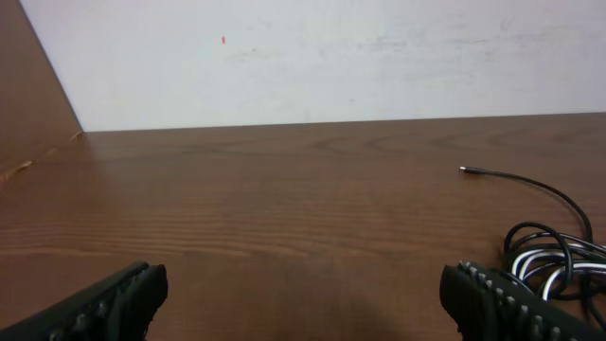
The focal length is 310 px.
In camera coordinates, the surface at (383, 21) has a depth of 51.5 cm.
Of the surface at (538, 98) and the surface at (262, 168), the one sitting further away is the surface at (538, 98).
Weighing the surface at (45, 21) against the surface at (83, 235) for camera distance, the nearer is the surface at (83, 235).
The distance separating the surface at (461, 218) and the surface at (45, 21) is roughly 74.8 cm.
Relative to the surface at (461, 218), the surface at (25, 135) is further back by 19.2 cm.
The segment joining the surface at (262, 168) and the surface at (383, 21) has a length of 31.8 cm.
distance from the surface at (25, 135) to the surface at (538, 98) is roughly 93.7 cm
